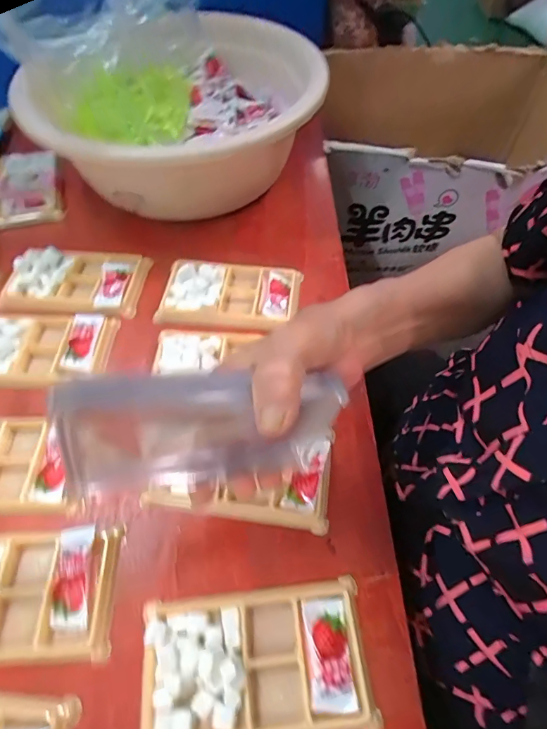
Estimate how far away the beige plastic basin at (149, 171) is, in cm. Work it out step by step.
Edge pixels: (33, 143), (323, 54)
Real size ≈ 34.6 cm
Size in pixels = √((323 - 33)² + (143 - 54)²) = 303 px
Focal length ≈ 430 px
Depth = focal length · real size / size in pixels = 430 · 34.6 / 303 = 49.1 cm
